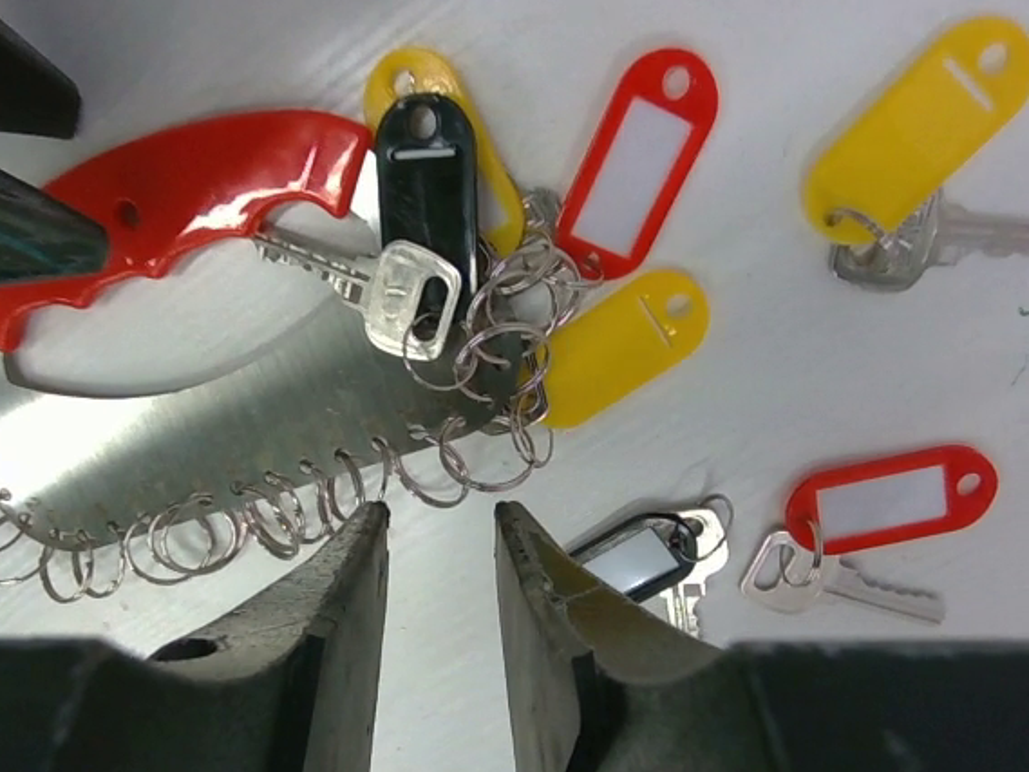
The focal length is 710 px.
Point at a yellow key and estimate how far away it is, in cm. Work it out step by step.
Pixel: (653, 322)
Endpoints: (546, 394), (701, 291)
Span in pixels = sqrt((701 - 546)**2 + (394 - 291)**2) = 186 px
True span ~ 4.2 cm
Depth = focal length * true span / span in pixels = 710 * 4.2 / 186 = 16.0 cm
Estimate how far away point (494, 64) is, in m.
0.147
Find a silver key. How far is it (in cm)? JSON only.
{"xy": [384, 286], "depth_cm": 15.8}
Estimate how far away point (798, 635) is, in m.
0.189
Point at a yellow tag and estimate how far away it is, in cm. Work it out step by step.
Pixel: (966, 84)
Endpoints: (885, 93), (959, 168)
Span in pixels = sqrt((959 - 885)**2 + (168 - 93)**2) = 105 px
True span ~ 2.2 cm
Depth = focal length * true span / span in pixels = 710 * 2.2 / 105 = 14.9 cm
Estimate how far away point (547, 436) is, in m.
0.176
